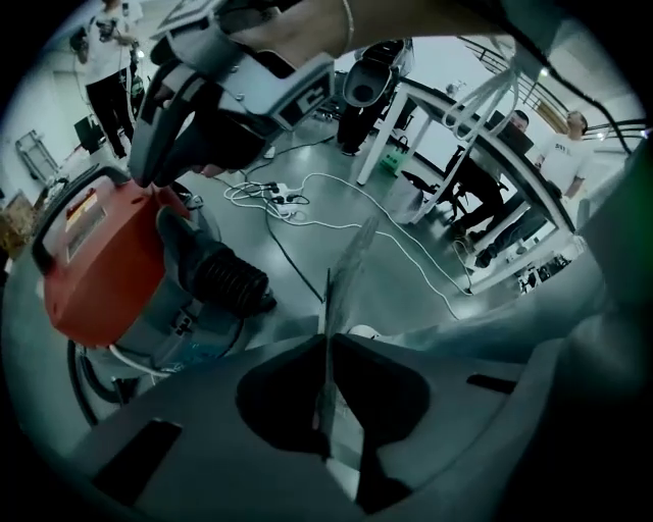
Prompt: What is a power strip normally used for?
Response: Powering several electrical devices from one outlet

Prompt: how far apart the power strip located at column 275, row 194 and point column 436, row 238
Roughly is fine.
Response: About 44 inches

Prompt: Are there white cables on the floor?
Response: Yes, white cables are lying on the floor.

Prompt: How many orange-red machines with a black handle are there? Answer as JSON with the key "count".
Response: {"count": 1}

